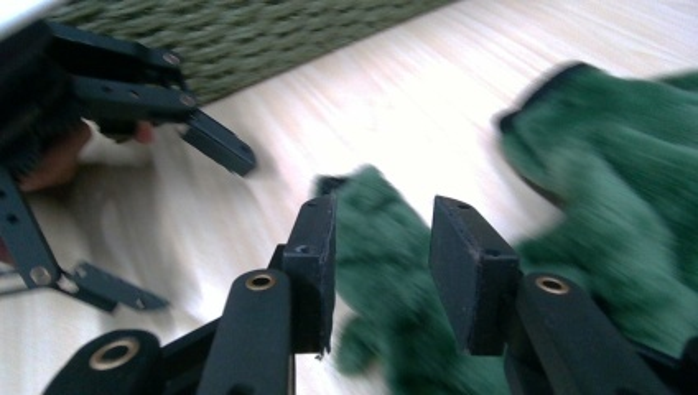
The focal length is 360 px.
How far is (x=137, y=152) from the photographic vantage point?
0.242 metres

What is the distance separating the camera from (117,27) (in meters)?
0.198

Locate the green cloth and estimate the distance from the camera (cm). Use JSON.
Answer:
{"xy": [387, 247], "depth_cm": 15.0}

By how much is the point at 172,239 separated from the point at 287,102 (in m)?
0.118

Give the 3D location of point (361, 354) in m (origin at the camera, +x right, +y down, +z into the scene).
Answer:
(0.005, 0.066, 0.150)

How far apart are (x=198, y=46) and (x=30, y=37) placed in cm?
9.3

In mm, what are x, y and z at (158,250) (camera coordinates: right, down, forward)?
(-104, 30, 196)

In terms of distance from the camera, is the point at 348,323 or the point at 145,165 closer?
the point at 348,323

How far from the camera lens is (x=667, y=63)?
0.235 meters

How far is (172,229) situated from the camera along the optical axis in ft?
0.666

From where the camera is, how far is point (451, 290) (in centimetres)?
8.7

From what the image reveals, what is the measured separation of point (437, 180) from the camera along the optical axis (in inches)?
7.93

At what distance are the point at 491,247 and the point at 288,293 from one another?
0.042 metres

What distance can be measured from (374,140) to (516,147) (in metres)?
0.081

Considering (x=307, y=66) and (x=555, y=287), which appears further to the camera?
(x=307, y=66)

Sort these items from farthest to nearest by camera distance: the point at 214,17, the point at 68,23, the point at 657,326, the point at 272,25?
the point at 272,25, the point at 214,17, the point at 68,23, the point at 657,326

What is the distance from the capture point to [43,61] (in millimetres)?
147

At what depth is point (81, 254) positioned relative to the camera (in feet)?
0.657
